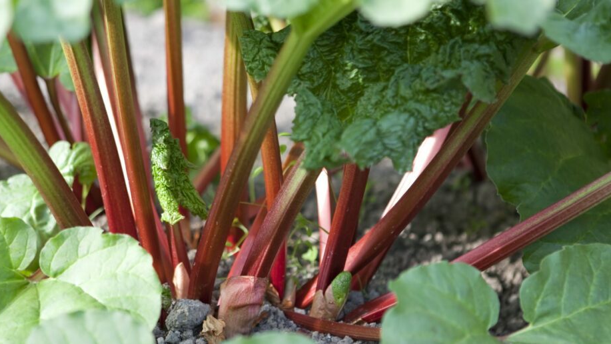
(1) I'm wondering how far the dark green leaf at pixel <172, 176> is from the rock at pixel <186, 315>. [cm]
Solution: Around 13.2 centimetres.
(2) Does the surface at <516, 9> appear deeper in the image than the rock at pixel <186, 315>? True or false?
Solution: False.
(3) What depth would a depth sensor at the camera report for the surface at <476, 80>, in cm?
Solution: Around 96.1 centimetres.
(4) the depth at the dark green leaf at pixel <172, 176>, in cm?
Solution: Around 106.9 centimetres.
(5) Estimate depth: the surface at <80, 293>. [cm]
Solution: Around 100.4 centimetres.
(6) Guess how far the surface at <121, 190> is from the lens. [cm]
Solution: Around 111.3 centimetres.
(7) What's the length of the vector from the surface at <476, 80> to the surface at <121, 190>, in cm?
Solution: Around 35.9 centimetres.
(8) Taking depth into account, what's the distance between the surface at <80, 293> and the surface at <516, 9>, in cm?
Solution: Around 44.5 centimetres.
